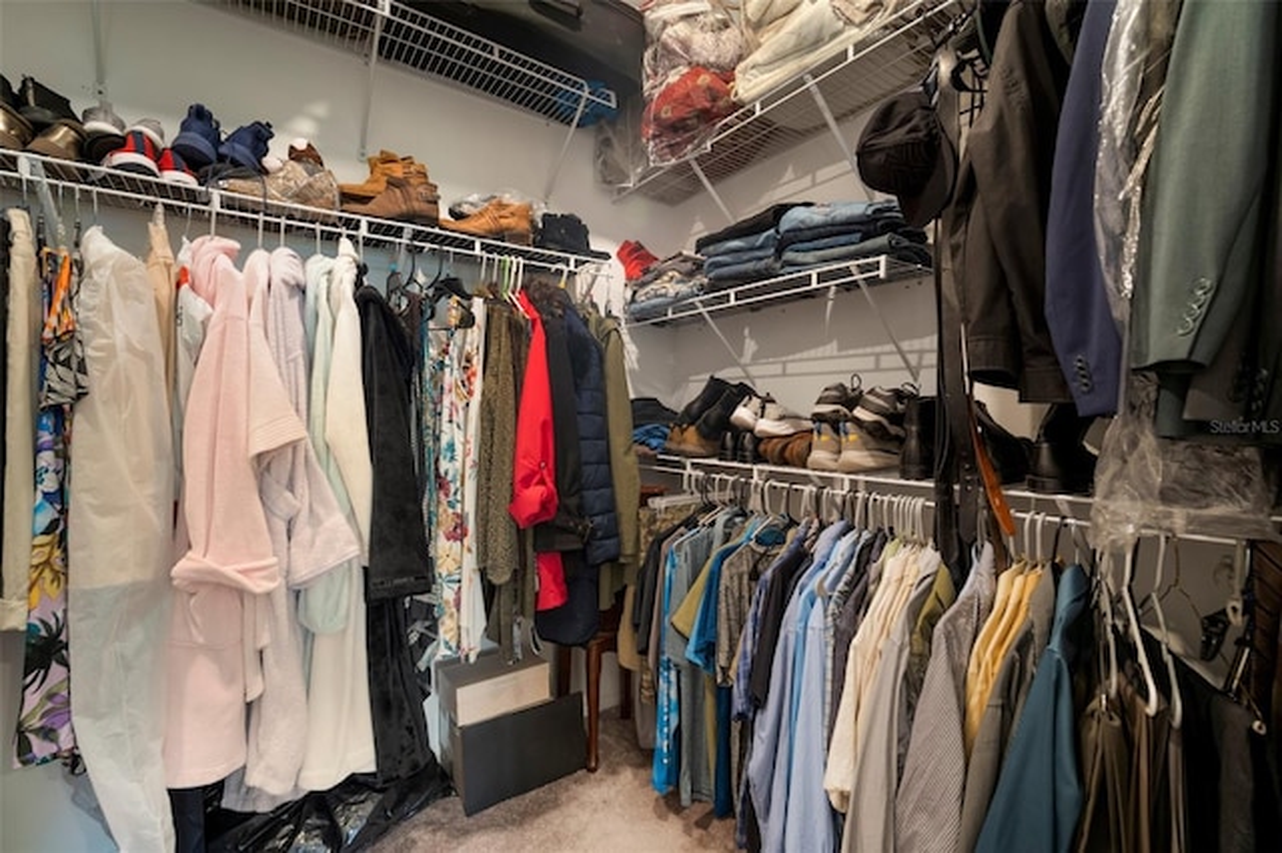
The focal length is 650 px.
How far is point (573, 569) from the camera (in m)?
1.825
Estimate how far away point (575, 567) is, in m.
1.822
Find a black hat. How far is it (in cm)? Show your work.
Position in the image: (908, 157)
Opposite edges: (890, 99), (928, 223)
Size in pixels = √((928 - 890)² + (223 - 99)²) = 130 px
True size ≈ 22.7 cm
Distance = focal length × true size / size in pixels = 650 × 22.7 / 130 = 113.5 cm
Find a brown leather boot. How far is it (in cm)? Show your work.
Position in the image: (401, 203)
Opposite edges: (343, 205), (439, 199)
Size in pixels = √((439 - 343)² + (205 - 199)²) = 96 px
True size ≈ 25.5 cm
Distance = focal length × true size / size in pixels = 650 × 25.5 / 96 = 172.7 cm
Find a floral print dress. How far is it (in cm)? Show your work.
Position in the image: (51, 529)
Opposite edges: (43, 761), (63, 253)
Size in pixels = √((63 - 43)² + (761 - 253)²) = 508 px
True size ≈ 98.9 cm
Distance = focal length × true size / size in pixels = 650 × 98.9 / 508 = 126.5 cm
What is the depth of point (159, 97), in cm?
168.5
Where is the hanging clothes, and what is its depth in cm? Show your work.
Position in the image: (221, 529)
Opposite edges: (205, 781), (237, 249)
Size in pixels = √((237 - 205)² + (781 - 249)²) = 533 px
True size ≈ 110.1 cm
Distance = focal length × true size / size in pixels = 650 × 110.1 / 533 = 134.3 cm
